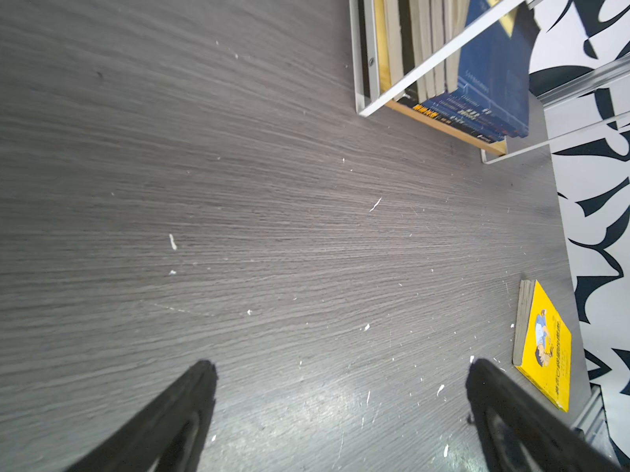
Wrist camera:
**What's the depth of the spot at x=459, y=108 in this frame?
(a) 421 millimetres
(b) 262 millimetres**
(b)

**From where this photo was taken, how far away is the spot at x=588, y=74?
(a) 121 millimetres
(b) 355 millimetres
(c) 207 millimetres
(d) 609 millimetres**
(d)

**At what distance from the camera does the spot at x=305, y=70 appear?
(a) 157 millimetres
(b) 248 millimetres
(c) 100 millimetres
(d) 63 millimetres**
(b)

**What's the range from the camera to the spot at x=235, y=312?
(a) 67 millimetres
(b) 114 millimetres
(c) 39 millimetres
(d) 194 millimetres**
(d)

